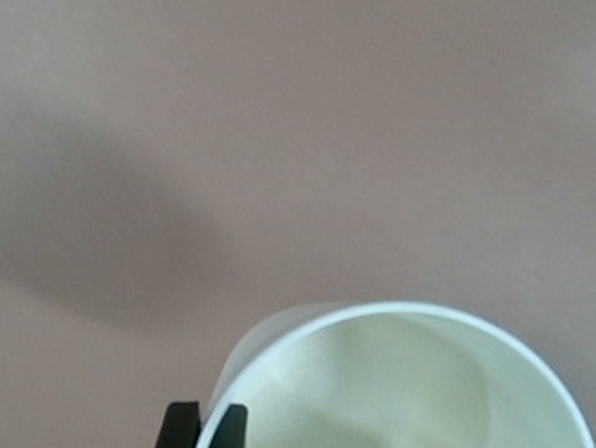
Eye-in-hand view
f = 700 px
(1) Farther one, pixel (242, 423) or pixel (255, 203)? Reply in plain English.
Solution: Pixel (255, 203) is the more distant one.
